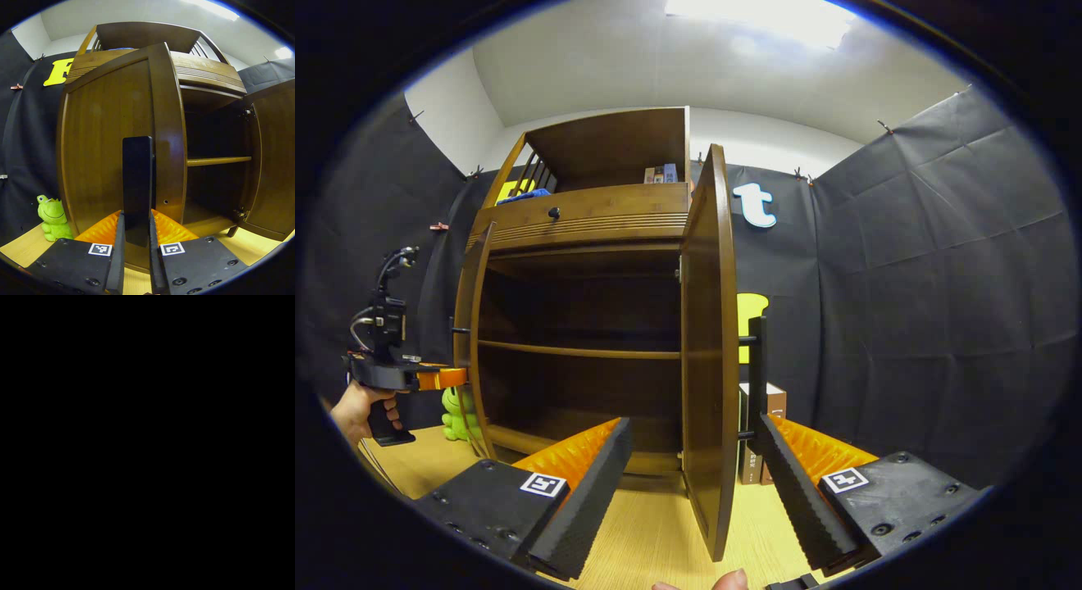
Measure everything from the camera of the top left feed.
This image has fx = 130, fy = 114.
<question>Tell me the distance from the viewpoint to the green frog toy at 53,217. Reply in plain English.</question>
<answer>Relative to the camera, the green frog toy at 53,217 sits at a depth of 0.310 meters.</answer>
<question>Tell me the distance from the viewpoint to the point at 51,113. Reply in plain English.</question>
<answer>Relative to the camera, the point at 51,113 sits at a depth of 0.652 meters.</answer>
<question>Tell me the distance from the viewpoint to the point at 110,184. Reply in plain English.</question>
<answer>Relative to the camera, the point at 110,184 sits at a depth of 0.208 meters.</answer>
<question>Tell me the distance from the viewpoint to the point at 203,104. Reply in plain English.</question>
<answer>Relative to the camera, the point at 203,104 sits at a depth of 0.506 meters.</answer>
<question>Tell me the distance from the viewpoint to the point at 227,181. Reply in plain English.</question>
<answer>Relative to the camera, the point at 227,181 sits at a depth of 0.454 meters.</answer>
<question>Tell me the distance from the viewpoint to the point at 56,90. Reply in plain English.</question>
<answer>Relative to the camera, the point at 56,90 sits at a depth of 0.658 meters.</answer>
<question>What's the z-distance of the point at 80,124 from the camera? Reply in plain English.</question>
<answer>The distance between the lens and the point at 80,124 is 0.248 meters.</answer>
